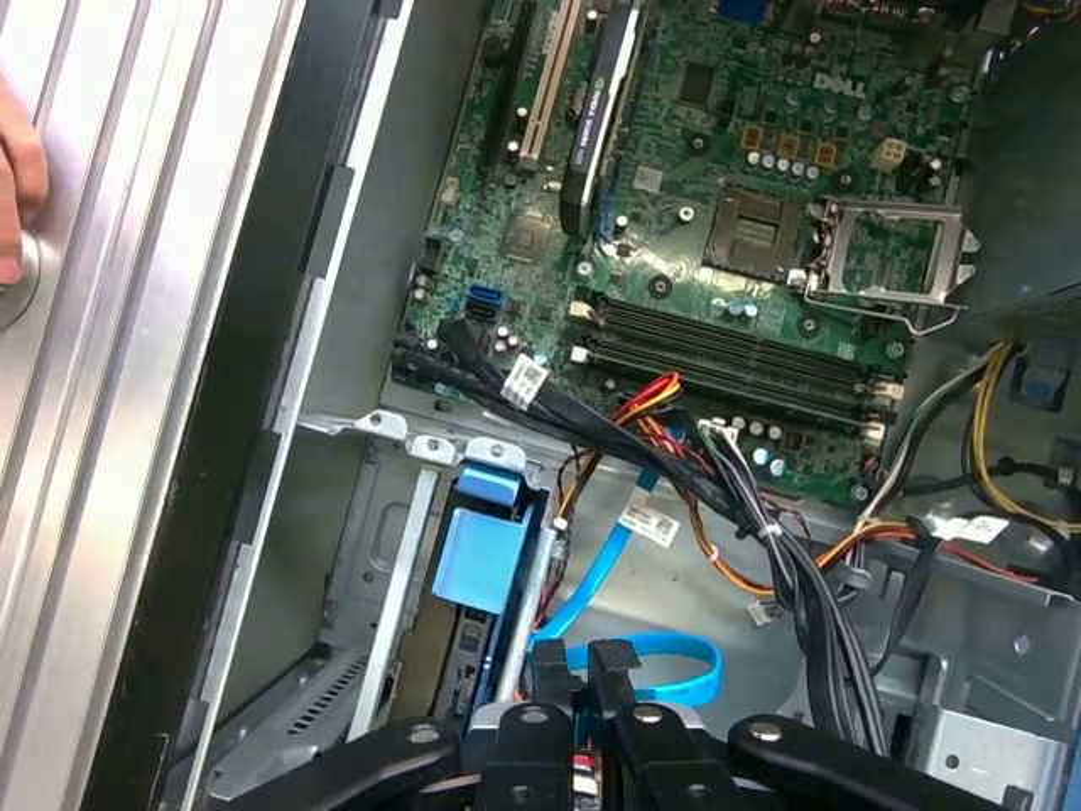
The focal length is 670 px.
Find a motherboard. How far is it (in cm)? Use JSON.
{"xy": [700, 190], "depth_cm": 33.2}
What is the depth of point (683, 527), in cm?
34.2
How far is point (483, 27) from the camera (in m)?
0.34
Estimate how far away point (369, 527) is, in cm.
34.7
